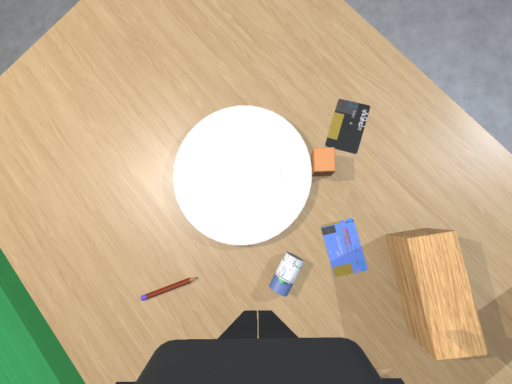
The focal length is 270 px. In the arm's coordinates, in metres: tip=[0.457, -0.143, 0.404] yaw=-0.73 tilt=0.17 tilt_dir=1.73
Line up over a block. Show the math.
Block: pixel (323, 161)
Spot straight below the gripper: (281, 248)
Error right in the picture ≈ 0.068 m
Error up in the picture ≈ 0.134 m
Picture right, in the arm's axes = (cos(yaw), sin(yaw)) = (cos(-0.73), sin(-0.73)) = (0.745, -0.667)
Picture up, in the arm's axes = (-sin(yaw), cos(yaw)) = (0.667, 0.745)
Move = error right × picture right + error up × picture up = 0.068 × (0.745, -0.667) + 0.134 × (0.667, 0.745) = (0.140, 0.054) m
Goal = tip + move = (0.457, -0.143) + (0.140, 0.054) = (0.597, -0.089) m
Distance to move = √(0.140² + 0.054²) = 0.150 m
Lined up already (within 0.02 m)? 0.150 ≥ 0.02, so no
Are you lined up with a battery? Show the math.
Battery: pixel (286, 274)
Spot straight below the gripper: (281, 248)
Error right in the picture ≈ 0.008 m
Error up in the picture ≈ -0.036 m
Picture right, in the arm's axes = (cos(yaw), sin(yaw)) = (cos(-0.73), sin(-0.73)) = (0.745, -0.667)
Picture up, in the arm's axes = (-sin(yaw), cos(yaw)) = (0.667, 0.745)
Move = error right × picture right + error up × picture up = 0.008 × (0.745, -0.667) + (-0.036) × (0.667, 0.745) = (-0.018, -0.032) m
Goal = tip + move = (0.457, -0.143) + (-0.018, -0.032) = (0.439, -0.175) m
Distance to move = √((-0.018)² + (-0.032)²) = 0.037 m
Lined up (within 0.02 m)? 0.037 ≥ 0.02, so no
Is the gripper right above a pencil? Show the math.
Pencil: pixel (168, 288)
Spot straight below the gripper: (281, 248)
Error right in the picture ≈ -0.196 m
Error up in the picture ≈ -0.068 m
Picture right, in the arm's axes = (cos(yaw), sin(yaw)) = (cos(-0.73), sin(-0.73)) = (0.745, -0.667)
Picture up, in the arm's axes = (-sin(yaw), cos(yaw)) = (0.667, 0.745)
Move = error right × picture right + error up × picture up = -0.196 × (0.745, -0.667) + (-0.068) × (0.667, 0.745) = (-0.191, 0.080) m
Goal = tip + move = (0.457, -0.143) + (-0.191, 0.080) = (0.266, -0.063) m
Distance to move = √((-0.191)² + 0.080²) = 0.207 m
Lined up (within 0.02 m)? 0.207 ≥ 0.02, so no
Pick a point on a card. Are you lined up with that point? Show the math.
Card: pixel (343, 247)
Spot straight below the gripper: (281, 248)
Error right in the picture ≈ 0.101 m
Error up in the picture ≈ 0.001 m
Picture right, in the arm's axes = (cos(yaw), sin(yaw)) = (cos(-0.73), sin(-0.73)) = (0.745, -0.667)
Picture up, in the arm's axes = (-sin(yaw), cos(yaw)) = (0.667, 0.745)
Move = error right × picture right + error up × picture up = 0.101 × (0.745, -0.667) + 0.001 × (0.667, 0.745) = (0.076, -0.067) m
Goal = tip + move = (0.457, -0.143) + (0.076, -0.067) = (0.533, -0.210) m
Distance to move = √(0.076² + (-0.067)²) = 0.101 m
Lined up (within 0.02 m)? 0.101 ≥ 0.02, so no
